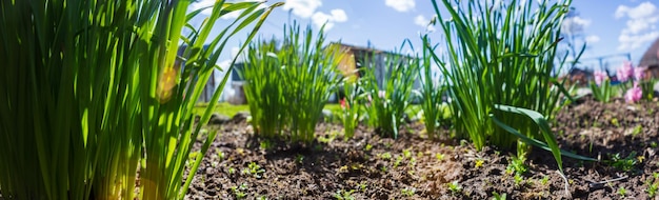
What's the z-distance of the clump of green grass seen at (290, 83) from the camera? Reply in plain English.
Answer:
The clump of green grass seen at (290, 83) is at a depth of 1.986 metres.
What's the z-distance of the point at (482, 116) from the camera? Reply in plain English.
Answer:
The point at (482, 116) is at a depth of 1.678 metres.
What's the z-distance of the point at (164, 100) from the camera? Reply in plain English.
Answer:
The point at (164, 100) is at a depth of 1.257 metres.
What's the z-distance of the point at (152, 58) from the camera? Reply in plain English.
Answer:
The point at (152, 58) is at a depth of 1.241 metres.
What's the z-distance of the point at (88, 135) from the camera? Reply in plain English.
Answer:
The point at (88, 135) is at a depth of 1.242 metres.
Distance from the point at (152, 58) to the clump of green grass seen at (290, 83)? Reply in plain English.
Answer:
The straight-line distance between the clump of green grass seen at (290, 83) and the point at (152, 58) is 0.779 metres.
